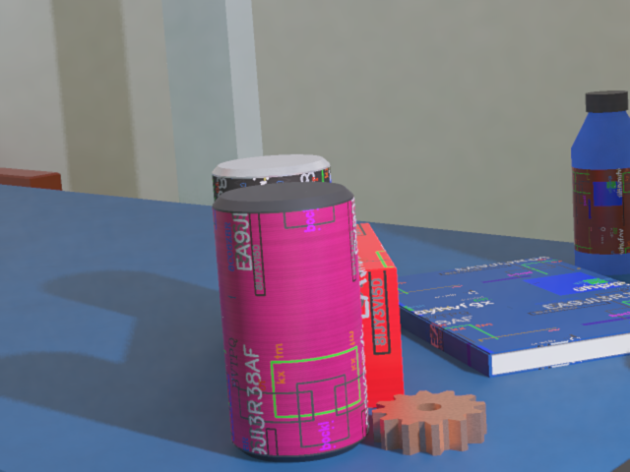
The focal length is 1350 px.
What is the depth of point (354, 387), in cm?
62.4
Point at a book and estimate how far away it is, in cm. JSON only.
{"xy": [518, 315], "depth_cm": 80.7}
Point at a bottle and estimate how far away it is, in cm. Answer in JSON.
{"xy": [602, 185], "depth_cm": 95.0}
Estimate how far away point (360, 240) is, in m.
0.760
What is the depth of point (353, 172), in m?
3.293
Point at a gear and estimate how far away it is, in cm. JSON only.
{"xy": [429, 423], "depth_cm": 61.6}
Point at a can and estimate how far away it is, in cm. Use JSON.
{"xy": [291, 320], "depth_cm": 60.3}
